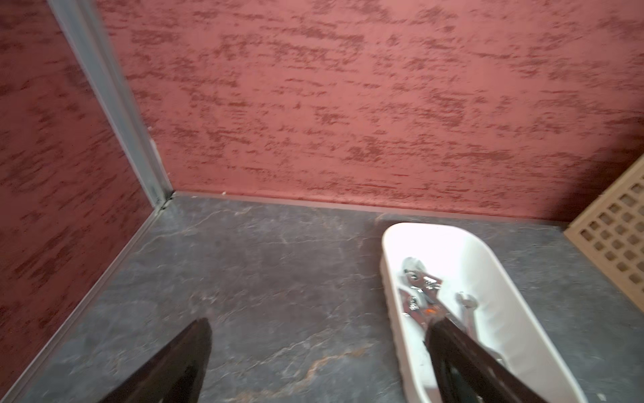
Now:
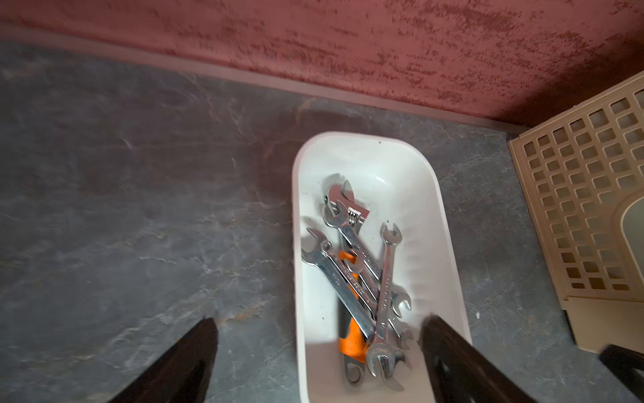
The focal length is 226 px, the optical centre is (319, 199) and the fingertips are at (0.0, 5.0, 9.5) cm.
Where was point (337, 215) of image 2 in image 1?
[416, 280]
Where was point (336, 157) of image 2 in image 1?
[408, 241]
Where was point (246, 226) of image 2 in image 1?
[352, 289]
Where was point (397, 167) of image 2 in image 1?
[456, 247]
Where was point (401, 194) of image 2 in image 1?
[466, 269]
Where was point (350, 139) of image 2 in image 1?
[415, 227]
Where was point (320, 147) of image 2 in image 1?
[395, 234]
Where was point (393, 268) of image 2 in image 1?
[477, 328]
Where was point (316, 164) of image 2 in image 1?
[394, 247]
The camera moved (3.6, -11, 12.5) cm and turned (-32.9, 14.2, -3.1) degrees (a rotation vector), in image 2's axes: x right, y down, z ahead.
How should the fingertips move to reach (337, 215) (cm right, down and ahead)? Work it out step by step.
In image 1: (416, 280)
Lens distortion: small, but non-square pixels can throw off triangulation
Depth by eye: about 27.0 cm
Right of the camera: about 2.2 cm
Down from the camera: about 1.7 cm
Offset = (right, down, depth) - fingertips = (2.2, 1.7, 27.0) - (0.0, 5.0, 9.5) = (2.2, -3.3, 17.5) cm
If I closed now, would that point be between the fingertips? no
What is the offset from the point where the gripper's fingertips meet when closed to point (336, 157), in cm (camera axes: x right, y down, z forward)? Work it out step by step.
In image 1: (408, 241)
Lens distortion: small, but non-square pixels can throw off triangulation
Depth by eye: about 26.2 cm
Right of the camera: about 2.1 cm
Down from the camera: about -4.6 cm
Offset = (right, down, depth) - fingertips = (2.1, -4.6, 26.2) - (0.0, 5.0, 9.5) = (2.1, -9.6, 16.7) cm
If I closed now, would that point be between the fingertips? no
